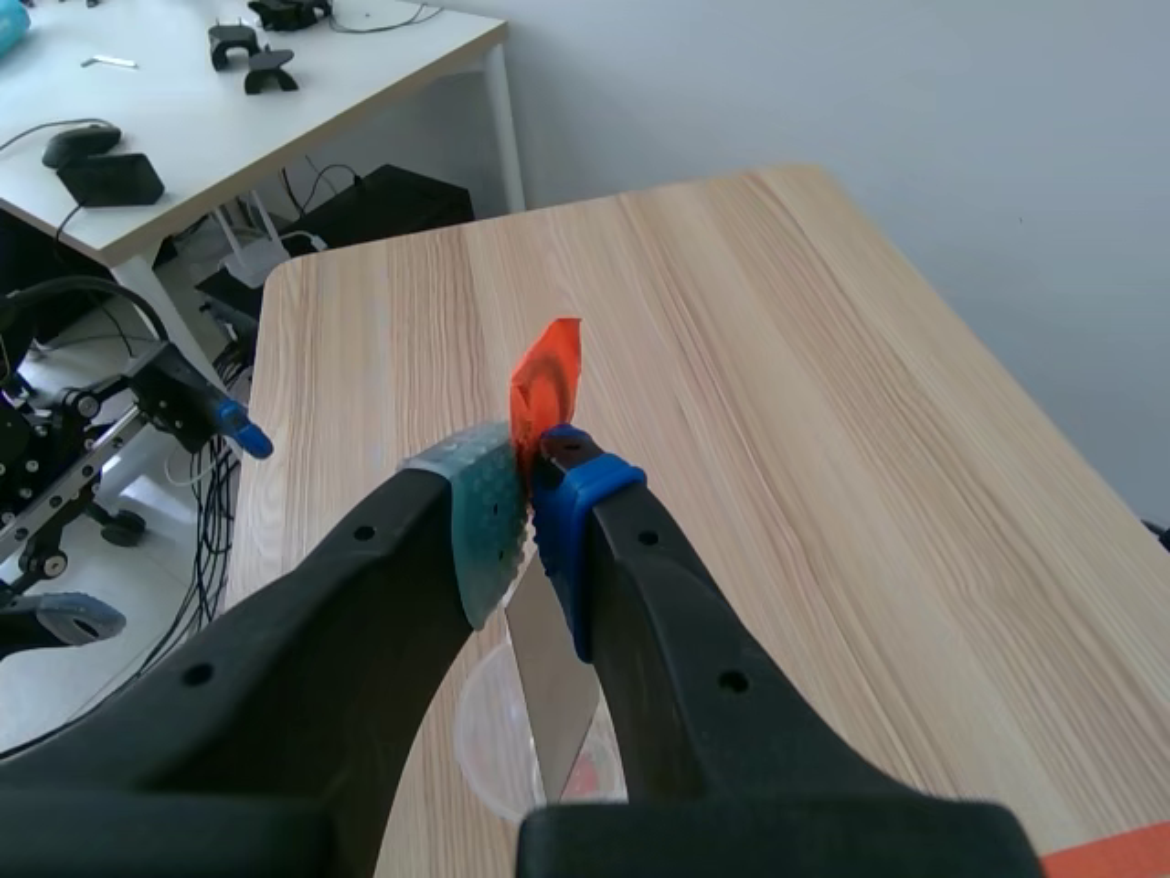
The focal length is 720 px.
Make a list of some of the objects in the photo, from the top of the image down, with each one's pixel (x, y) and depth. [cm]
- black plastic part: [223, 39], 101.2 cm
- white desk: [141, 66], 108.6 cm
- black plastic part: [265, 70], 95.4 cm
- black computer mouse: [94, 139], 87.4 cm
- black plastic part: [165, 385], 36.6 cm
- blue object: [234, 423], 35.1 cm
- blue object: [562, 513], 10.6 cm
- black plastic part: [125, 529], 139.0 cm
- black plastic part: [298, 712], 6.9 cm
- clear plastic container: [494, 741], 33.5 cm

